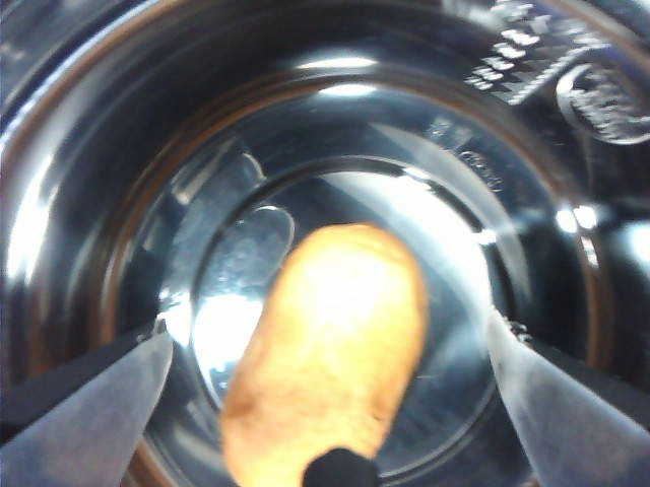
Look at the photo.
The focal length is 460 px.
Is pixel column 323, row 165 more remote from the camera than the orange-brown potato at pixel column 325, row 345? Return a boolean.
true
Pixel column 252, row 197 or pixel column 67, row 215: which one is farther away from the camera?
In this photo, of pixel column 252, row 197 and pixel column 67, row 215, the more distant one is pixel column 252, row 197.
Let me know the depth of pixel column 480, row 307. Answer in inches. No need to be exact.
Pixel column 480, row 307 has a depth from the camera of 8 inches.
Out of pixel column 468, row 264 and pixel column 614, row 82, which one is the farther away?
Depth comparison of pixel column 468, row 264 and pixel column 614, row 82: the farther is pixel column 468, row 264.
